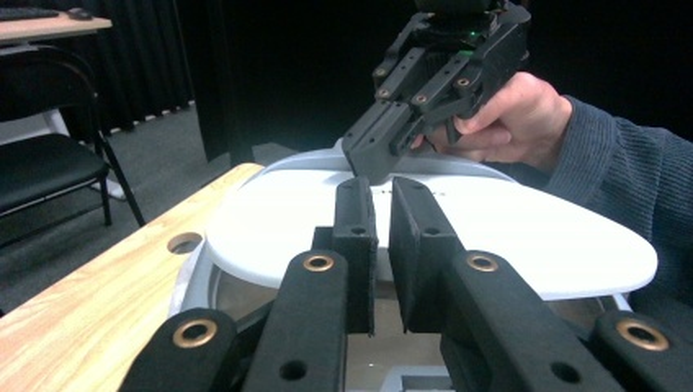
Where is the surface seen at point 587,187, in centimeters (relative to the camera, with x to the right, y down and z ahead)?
(18.2, -0.7, 26.6)

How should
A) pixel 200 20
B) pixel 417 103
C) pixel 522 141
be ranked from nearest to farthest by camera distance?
pixel 417 103 → pixel 522 141 → pixel 200 20

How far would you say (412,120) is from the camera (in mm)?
187

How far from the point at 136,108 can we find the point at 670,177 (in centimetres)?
259.6

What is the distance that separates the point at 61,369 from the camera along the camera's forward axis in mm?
363

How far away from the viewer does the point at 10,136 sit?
1.365 metres

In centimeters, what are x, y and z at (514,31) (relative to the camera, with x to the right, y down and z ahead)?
(9.2, -9.1, 19.4)

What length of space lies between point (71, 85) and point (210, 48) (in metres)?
0.567

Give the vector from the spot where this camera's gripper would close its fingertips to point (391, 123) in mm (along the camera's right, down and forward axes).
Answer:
(13, -44, 64)

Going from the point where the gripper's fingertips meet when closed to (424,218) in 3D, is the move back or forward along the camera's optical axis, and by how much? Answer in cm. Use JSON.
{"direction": "back", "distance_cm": 3.0}

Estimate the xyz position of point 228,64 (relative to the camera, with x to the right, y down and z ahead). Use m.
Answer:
(-0.411, -0.458, 1.226)

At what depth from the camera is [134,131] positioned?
2233 millimetres

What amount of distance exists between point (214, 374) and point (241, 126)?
138.2 cm

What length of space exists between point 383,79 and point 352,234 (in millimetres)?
163

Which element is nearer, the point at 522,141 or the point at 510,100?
the point at 510,100

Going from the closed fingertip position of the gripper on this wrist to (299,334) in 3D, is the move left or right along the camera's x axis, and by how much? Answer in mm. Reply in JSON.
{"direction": "left", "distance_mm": 17}

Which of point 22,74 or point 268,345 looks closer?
point 268,345

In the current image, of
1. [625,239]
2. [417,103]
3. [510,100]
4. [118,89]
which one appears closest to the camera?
[625,239]

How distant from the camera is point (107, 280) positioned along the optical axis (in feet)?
1.520

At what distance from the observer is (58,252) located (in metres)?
1.333

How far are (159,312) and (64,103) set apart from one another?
30.64 inches

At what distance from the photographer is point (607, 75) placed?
2.019ft

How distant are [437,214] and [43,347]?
485 mm

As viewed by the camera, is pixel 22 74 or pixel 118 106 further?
pixel 118 106

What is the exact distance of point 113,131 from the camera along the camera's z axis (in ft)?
7.127

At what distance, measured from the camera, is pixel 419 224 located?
0.081 metres

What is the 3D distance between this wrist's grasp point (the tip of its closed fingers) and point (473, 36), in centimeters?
14.4
